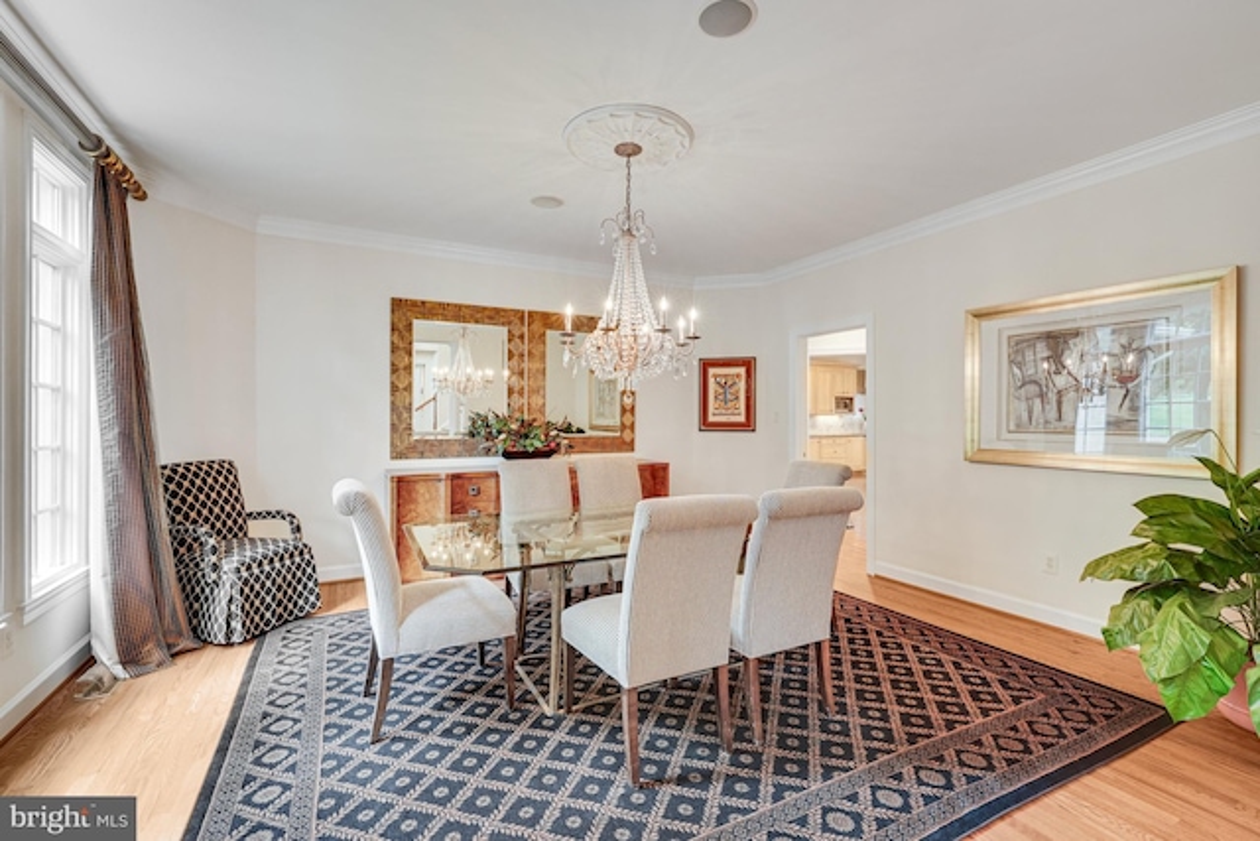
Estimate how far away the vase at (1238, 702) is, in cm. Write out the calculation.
Edges: (1248, 663), (1252, 733)
Real size: about 26.7 cm
Apparent size = sqrt((1252 - 1248)^2 + (733 - 663)^2) = 70 px
Focal length: about 580 px
Depth = focal length * real size / apparent size = 580 * 26.7 / 70 = 221.2 cm
